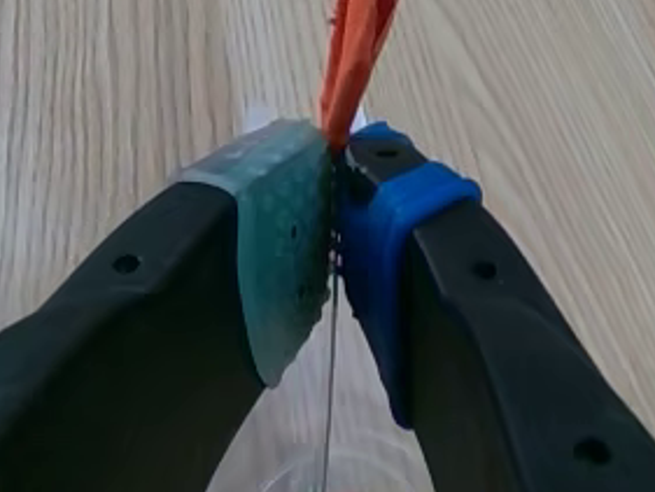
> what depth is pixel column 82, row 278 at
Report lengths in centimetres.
approx. 9 cm
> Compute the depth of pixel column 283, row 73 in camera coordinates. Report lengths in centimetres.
approx. 32 cm
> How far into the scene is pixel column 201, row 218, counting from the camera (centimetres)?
approx. 10 cm
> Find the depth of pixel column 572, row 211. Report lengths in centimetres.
approx. 29 cm
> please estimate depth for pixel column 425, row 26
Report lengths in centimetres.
approx. 33 cm
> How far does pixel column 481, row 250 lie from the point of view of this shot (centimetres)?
approx. 9 cm
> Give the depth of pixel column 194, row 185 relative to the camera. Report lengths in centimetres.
approx. 10 cm
